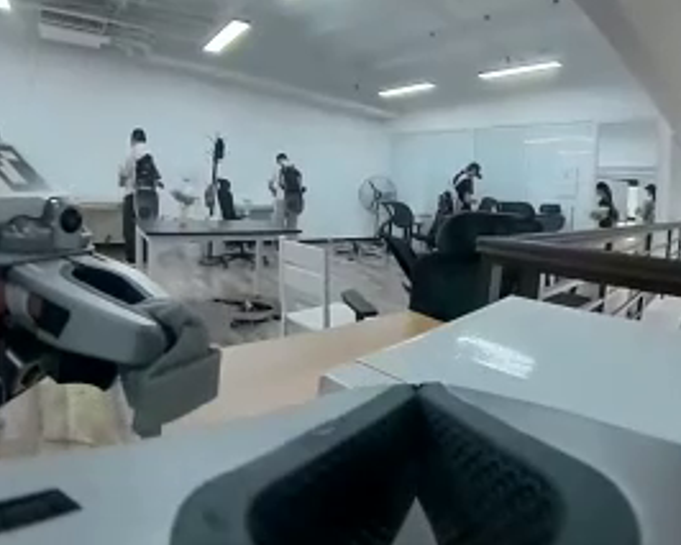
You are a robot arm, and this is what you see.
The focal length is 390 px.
Which of pixel (x=282, y=254) and pixel (x=623, y=147) is at the front, depth-wise?
a) pixel (x=282, y=254) b) pixel (x=623, y=147)
a) pixel (x=282, y=254)
Of pixel (x=160, y=34) and pixel (x=244, y=328), which one is farther from the camera?
a) pixel (x=160, y=34) b) pixel (x=244, y=328)
a) pixel (x=160, y=34)
What's the camera's distance to pixel (x=482, y=152)?
a) 41.1 feet b) 17.4 feet c) 26.7 feet
b) 17.4 feet
How far off is pixel (x=67, y=142) from whoever took this picture?
a) 24.9 feet b) 15.4 feet
b) 15.4 feet
How much is the distance from pixel (x=282, y=254) to pixel (x=244, y=328)?
a) 1.1 feet b) 1.7 feet c) 4.2 feet d) 2.7 feet
c) 4.2 feet
How far away does pixel (x=108, y=34) sit from the point where this was shot?
a) 14.2 feet b) 7.7 feet
a) 14.2 feet
How far is pixel (x=160, y=34) from pixel (x=108, y=34)?
a) 1.1 feet b) 2.4 feet c) 5.1 feet
b) 2.4 feet
distance pixel (x=623, y=147) and pixel (x=67, y=142)
a) 6.6 feet b) 12.9 feet c) 49.5 feet d) 25.3 feet
d) 25.3 feet
